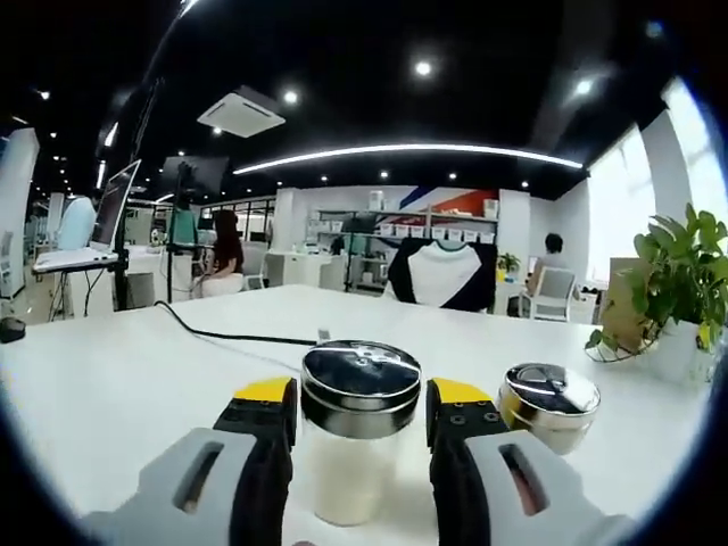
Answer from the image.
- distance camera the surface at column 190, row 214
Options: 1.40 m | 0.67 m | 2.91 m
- 1.40 m
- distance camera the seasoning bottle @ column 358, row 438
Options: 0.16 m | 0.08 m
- 0.08 m
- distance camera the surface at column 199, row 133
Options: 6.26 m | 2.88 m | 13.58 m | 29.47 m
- 2.88 m
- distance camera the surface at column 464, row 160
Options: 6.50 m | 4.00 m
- 4.00 m
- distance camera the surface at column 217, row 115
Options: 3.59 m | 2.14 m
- 2.14 m
